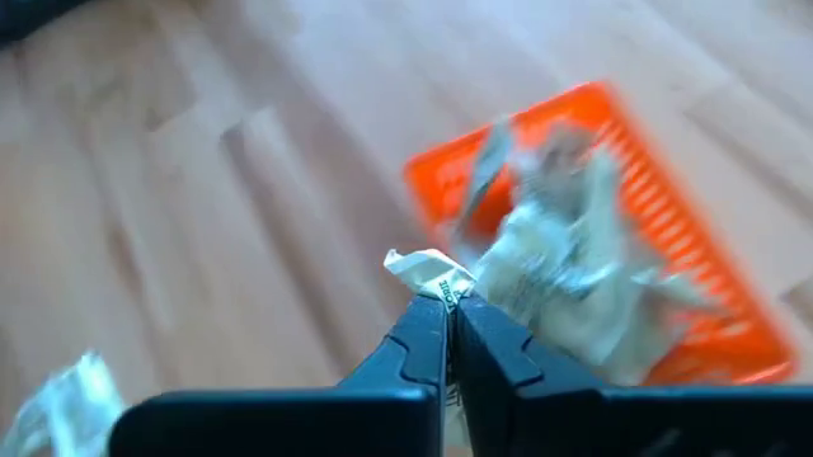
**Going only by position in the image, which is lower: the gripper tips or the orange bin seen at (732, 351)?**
the orange bin seen at (732, 351)

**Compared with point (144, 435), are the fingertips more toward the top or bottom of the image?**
top

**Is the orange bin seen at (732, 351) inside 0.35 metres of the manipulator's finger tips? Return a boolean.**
true

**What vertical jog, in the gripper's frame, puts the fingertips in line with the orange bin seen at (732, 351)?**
down by 0.057 metres

